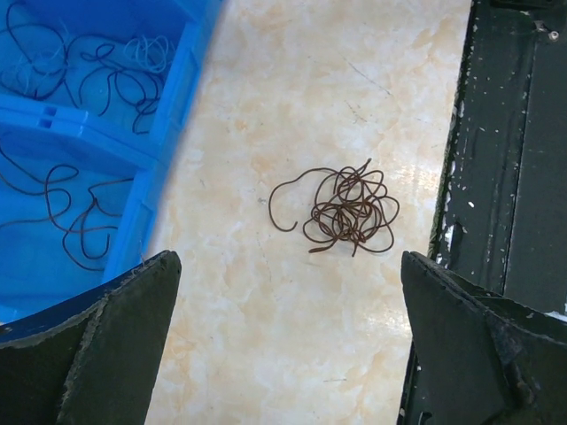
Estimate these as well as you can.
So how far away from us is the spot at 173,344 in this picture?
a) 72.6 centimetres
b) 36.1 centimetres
b
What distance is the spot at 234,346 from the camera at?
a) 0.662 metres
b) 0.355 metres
b
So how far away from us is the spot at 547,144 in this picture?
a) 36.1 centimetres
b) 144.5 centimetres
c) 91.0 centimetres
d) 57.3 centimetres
a
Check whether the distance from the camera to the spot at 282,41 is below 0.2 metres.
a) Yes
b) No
b
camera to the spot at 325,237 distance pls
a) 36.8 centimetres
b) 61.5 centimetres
a
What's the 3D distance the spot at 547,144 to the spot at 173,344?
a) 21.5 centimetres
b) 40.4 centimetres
b
